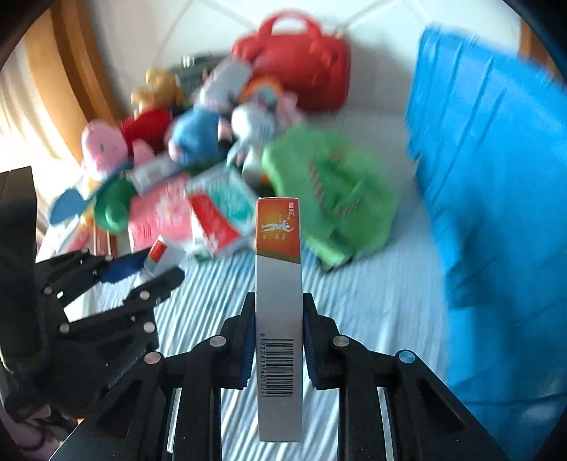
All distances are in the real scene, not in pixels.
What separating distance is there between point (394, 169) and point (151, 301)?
458 millimetres

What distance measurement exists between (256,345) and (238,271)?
0.209 m

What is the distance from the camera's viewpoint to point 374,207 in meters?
0.305

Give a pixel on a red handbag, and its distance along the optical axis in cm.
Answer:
[301, 67], 38.9 cm

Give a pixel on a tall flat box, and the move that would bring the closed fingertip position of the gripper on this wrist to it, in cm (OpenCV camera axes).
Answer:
(278, 319), offset (-0.2, 0.0, -3.1)

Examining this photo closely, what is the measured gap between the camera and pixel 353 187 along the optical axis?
0.302 meters

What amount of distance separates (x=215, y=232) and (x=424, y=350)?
0.998 ft

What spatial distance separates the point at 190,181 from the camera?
0.919 feet

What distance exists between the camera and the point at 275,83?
0.427 meters

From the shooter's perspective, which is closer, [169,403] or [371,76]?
[169,403]

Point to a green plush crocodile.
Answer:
(330,192)

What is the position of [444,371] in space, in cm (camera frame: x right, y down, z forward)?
(22.1, 17.5, 19.0)

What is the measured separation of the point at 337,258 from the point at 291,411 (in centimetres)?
21.2

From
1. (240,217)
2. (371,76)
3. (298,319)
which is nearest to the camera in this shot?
(298,319)

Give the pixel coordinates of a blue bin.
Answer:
(496, 199)

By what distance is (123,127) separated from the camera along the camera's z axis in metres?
0.292

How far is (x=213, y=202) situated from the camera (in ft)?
0.820

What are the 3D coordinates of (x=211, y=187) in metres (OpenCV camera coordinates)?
(-0.086, -0.068, 0.261)

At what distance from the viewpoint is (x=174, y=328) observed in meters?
0.259

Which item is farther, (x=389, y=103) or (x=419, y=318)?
(x=389, y=103)

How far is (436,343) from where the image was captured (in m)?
0.215
